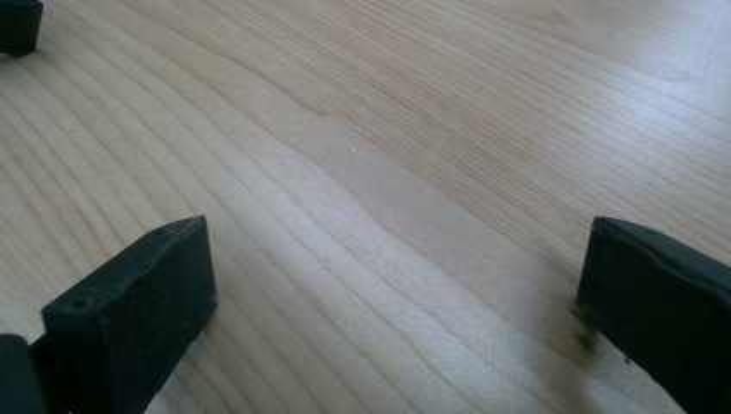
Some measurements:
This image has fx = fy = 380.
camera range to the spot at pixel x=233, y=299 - 3.7 inches
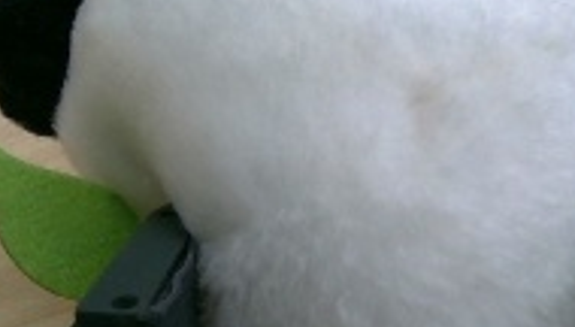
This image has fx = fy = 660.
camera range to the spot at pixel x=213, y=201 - 3.6 inches
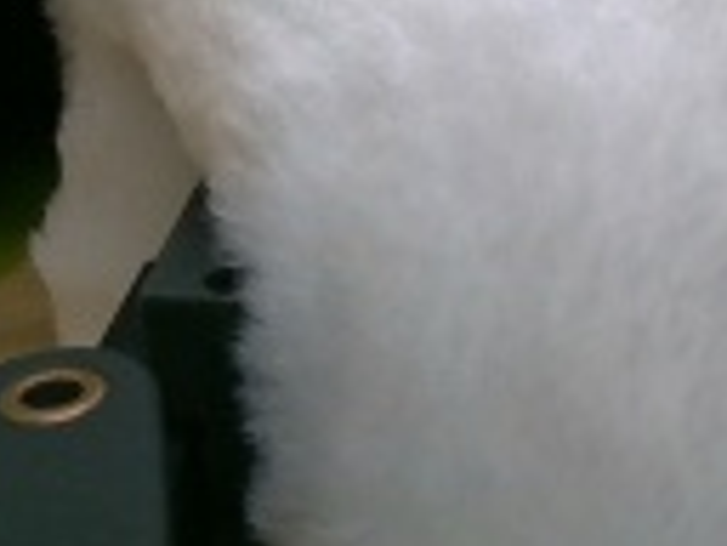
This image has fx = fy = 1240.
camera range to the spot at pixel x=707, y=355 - 2.7 inches
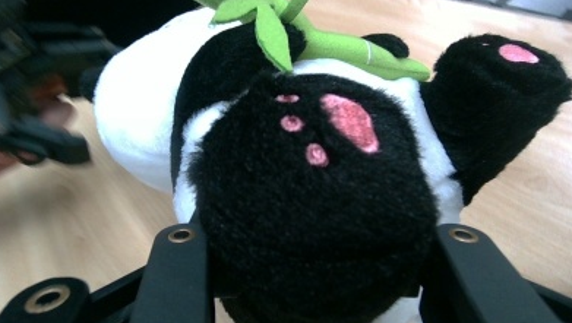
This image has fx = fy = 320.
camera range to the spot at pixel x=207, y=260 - 2.5 inches
